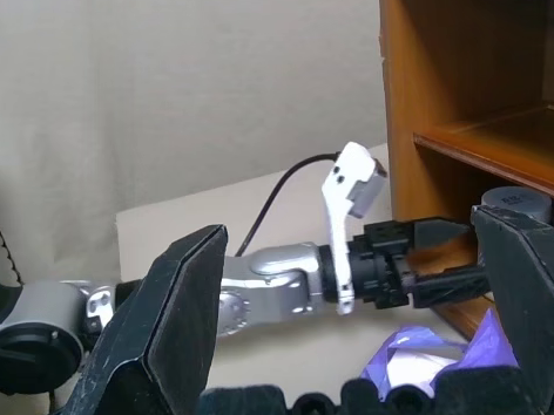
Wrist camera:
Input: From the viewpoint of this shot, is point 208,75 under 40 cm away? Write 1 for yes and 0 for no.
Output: 0
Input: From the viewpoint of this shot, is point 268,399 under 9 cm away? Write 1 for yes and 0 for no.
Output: 1
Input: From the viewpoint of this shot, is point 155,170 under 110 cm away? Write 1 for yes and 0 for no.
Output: 1
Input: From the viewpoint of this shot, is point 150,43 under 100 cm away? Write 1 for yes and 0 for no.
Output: 1
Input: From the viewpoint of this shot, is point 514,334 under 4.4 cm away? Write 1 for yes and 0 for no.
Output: 0
